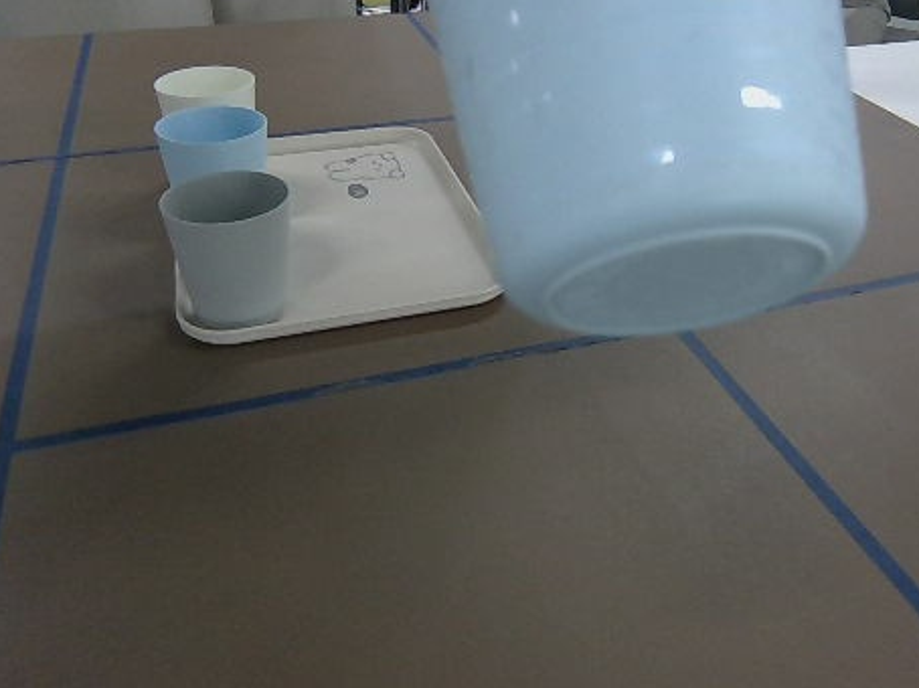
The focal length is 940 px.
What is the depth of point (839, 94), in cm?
19.9
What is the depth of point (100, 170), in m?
0.801
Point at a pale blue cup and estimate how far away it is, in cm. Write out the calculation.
Position in the image: (207, 140)
Endpoints: (161, 150), (266, 131)
Size in pixels = sqrt((266 - 161)^2 + (150 - 131)^2) = 107 px
Real size: about 7.3 cm
Distance from the camera = focal length * real size / size in pixels = 940 * 7.3 / 107 = 64.1 cm
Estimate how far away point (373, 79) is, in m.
1.033
